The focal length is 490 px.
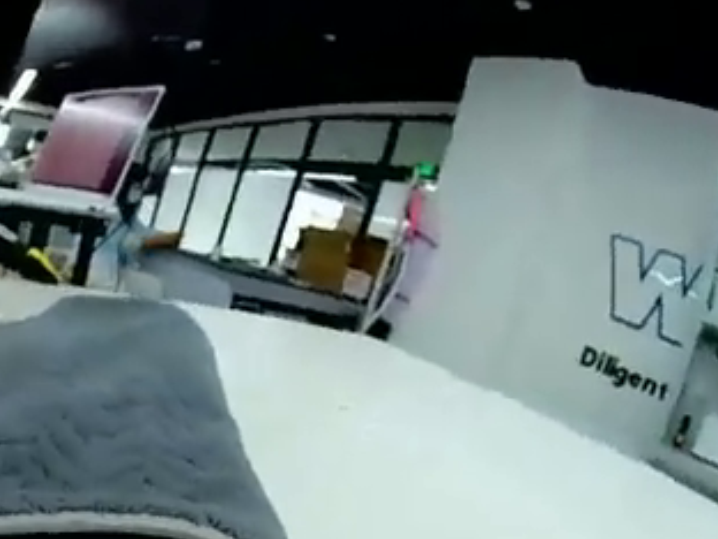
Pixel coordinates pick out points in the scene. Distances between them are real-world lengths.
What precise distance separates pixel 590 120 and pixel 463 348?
5.112 ft

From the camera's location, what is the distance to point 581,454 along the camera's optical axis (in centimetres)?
64.0

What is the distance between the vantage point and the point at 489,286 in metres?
2.631

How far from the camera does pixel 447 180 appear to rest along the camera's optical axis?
288.2cm

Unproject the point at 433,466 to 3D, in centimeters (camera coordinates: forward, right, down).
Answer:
(38.4, 6.6, 16.1)

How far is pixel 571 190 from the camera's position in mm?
2564

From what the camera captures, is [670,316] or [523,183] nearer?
[670,316]

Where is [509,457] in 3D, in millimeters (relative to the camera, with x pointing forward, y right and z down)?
(493, 171, 196)

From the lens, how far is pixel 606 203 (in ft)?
8.037

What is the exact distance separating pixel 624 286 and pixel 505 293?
0.666 meters

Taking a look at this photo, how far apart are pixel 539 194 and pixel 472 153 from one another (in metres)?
0.477

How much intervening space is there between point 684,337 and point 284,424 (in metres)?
2.413

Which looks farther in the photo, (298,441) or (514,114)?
(514,114)

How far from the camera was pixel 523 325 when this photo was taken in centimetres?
252.9

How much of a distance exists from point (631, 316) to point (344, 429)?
92.61 inches

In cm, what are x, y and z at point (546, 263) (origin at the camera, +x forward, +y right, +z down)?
(255.6, 101.9, -7.5)

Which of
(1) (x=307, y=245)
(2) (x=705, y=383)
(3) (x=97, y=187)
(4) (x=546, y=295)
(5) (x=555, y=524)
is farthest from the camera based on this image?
(1) (x=307, y=245)

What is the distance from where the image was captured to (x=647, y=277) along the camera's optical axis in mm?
2254

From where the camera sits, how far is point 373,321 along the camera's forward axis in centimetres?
282.6

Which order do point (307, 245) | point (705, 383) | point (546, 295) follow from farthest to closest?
point (307, 245), point (546, 295), point (705, 383)

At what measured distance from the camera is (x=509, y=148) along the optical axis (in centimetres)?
272.5

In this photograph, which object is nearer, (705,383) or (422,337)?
(705,383)

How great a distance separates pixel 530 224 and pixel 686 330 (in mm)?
1004
